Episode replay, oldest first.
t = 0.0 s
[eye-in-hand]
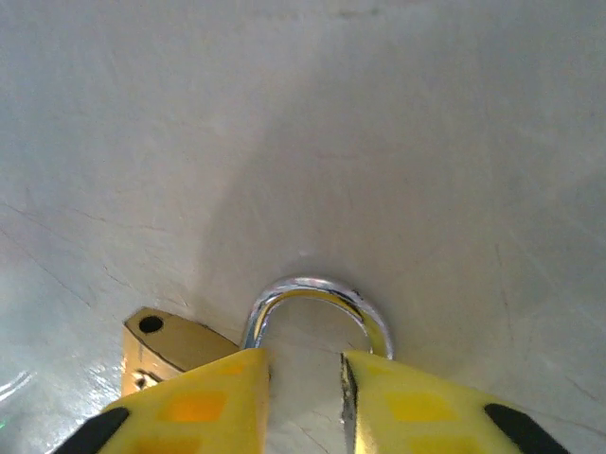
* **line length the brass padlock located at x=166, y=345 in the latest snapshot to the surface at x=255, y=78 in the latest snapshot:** 7.8 cm.
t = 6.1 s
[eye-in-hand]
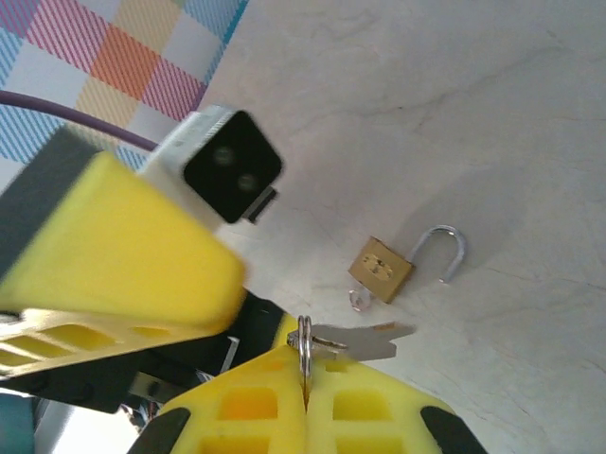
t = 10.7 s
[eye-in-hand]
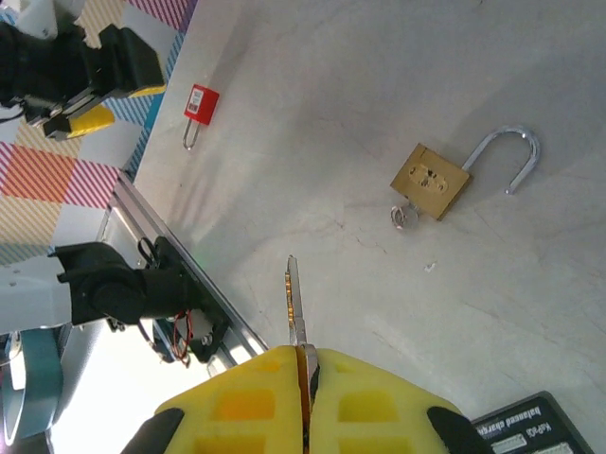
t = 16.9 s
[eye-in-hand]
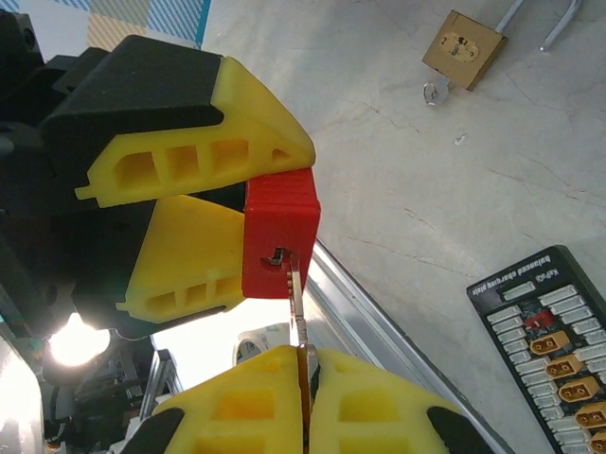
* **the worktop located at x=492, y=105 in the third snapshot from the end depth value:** 30.5 cm.
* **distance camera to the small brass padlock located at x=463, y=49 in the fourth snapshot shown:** 26.3 cm.
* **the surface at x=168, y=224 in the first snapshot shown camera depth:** 11.1 cm.
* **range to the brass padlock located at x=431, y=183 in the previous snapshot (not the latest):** 27.0 cm.
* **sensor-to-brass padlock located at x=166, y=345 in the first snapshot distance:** 10.9 cm.
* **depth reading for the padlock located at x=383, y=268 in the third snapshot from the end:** 31.2 cm.
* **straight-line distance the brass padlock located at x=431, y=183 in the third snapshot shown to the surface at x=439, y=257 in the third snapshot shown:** 5.6 cm.
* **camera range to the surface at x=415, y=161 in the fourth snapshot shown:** 31.7 cm.
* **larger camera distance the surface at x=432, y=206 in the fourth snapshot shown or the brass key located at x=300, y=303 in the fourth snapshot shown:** The surface at x=432, y=206 in the fourth snapshot shown.
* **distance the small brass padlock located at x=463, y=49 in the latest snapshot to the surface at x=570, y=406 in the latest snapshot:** 24.3 cm.
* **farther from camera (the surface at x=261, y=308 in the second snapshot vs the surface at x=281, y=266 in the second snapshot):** The surface at x=281, y=266 in the second snapshot.
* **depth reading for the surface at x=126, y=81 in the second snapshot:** 63.2 cm.
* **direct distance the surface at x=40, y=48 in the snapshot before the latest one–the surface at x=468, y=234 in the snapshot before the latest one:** 36.2 cm.
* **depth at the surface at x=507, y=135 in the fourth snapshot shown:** 25.8 cm.
